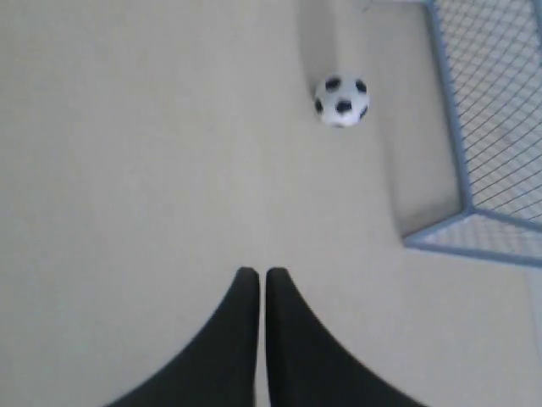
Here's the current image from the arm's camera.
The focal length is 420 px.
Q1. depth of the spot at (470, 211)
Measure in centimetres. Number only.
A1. 36.4

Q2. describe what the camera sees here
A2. A small toy ball sits on a pale flat surface near a blue-framed net, with dark gripper fingers at the bottom edge.

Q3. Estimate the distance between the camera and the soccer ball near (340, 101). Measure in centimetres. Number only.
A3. 28.5

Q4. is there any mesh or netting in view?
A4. Yes, at the right.

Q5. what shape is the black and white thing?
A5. It's round, like a sphere.

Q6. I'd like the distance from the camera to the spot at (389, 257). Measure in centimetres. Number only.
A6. 32.1

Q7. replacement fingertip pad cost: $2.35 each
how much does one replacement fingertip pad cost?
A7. One replacement fingertip pad costs $2.35.

